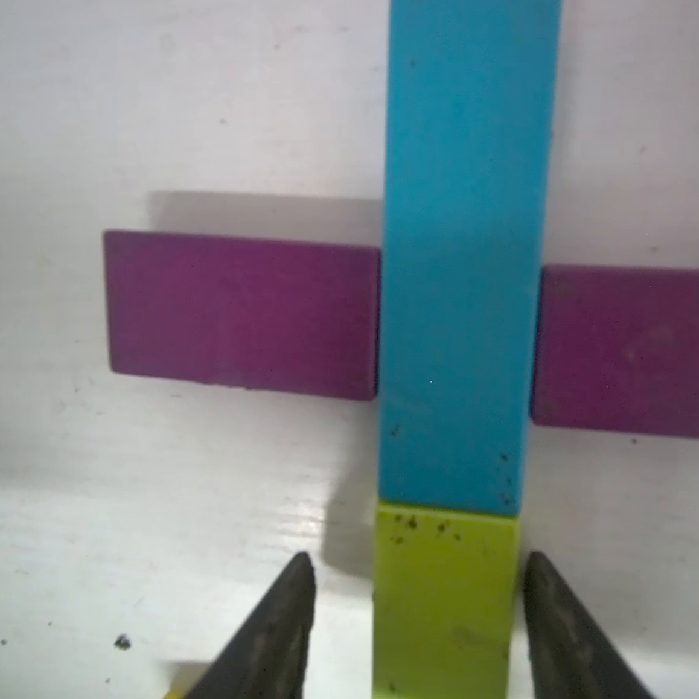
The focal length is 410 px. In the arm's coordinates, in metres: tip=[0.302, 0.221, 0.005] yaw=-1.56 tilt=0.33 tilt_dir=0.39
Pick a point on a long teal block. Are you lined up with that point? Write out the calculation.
Long teal block: at (465, 235)
Going straight down, the gripper lands at: (411, 576)
Error right in the picture ≈ 0.010 m
Error up in the picture ≈ 0.072 m
Picture right, in the arm's axes = (cos(yaw), sin(yaw)) = (cos(-1.56), sin(-1.56)) = (0.011, -1.000)
Picture up, in the arm's axes = (-sin(yaw), cos(yaw)) = (1.000, 0.011)
Move = error right · picture right + error up · picture up = 0.010 · (0.011, -1.000) + 0.072 · (1.000, 0.011) = (0.072, -0.009) m
New position = tip + move = (0.302, 0.221) + (0.072, -0.009) = (0.374, 0.212) m
Length of the move = √(0.072² + (-0.009)²) = 0.073 m
Lined up (within 0.02 m)? 0.073 ≥ 0.02, so no
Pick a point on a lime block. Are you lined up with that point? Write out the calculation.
Lime block: at (445, 605)
Going straight down, the gripper lands at: (411, 576)
Error right in the picture ≈ 0.008 m
Error up in the picture ≈ 0.006 m (measured in the arm's xy plane; from this camera angle, the point appears below the landing spot)
Picture right, in the arm's axes = (cos(yaw), sin(yaw)) = (cos(-1.56), sin(-1.56)) = (0.011, -1.000)
Picture up, in the arm's axes = (-sin(yaw), cos(yaw)) = (1.000, 0.011)
Move = error right · picture right + error up · picture up = 0.008 · (0.011, -1.000) + 0.006 · (1.000, 0.011) = (0.006, -0.008) m
New position = tip + move = (0.302, 0.221) + (0.006, -0.008) = (0.308, 0.213) m
Length of the move = √(0.006² + (-0.008)²) = 0.010 m
Lined up (within 0.02 m)? 0.010 < 0.02, so yes
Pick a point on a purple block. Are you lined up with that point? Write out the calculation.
Purple block: at (242, 314)
Going straight down, the gripper lands at: (411, 576)
Error right in the picture ≈ -0.031 m
Error up in the picture ≈ 0.058 m
Picture right, in the arm's axes = (cos(yaw), sin(yaw)) = (cos(-1.56), sin(-1.56)) = (0.011, -1.000)
Picture up, in the arm's axes = (-sin(yaw), cos(yaw)) = (1.000, 0.011)
Move = error right · picture right + error up · picture up = -0.031 · (0.011, -1.000) + 0.058 · (1.000, 0.011) = (0.058, 0.032) m
New position = tip + move = (0.302, 0.221) + (0.058, 0.032) = (0.360, 0.253) m
Length of the move = √(0.058² + 0.032²) = 0.066 m
Lined up (within 0.02 m)? 0.066 ≥ 0.02, so no
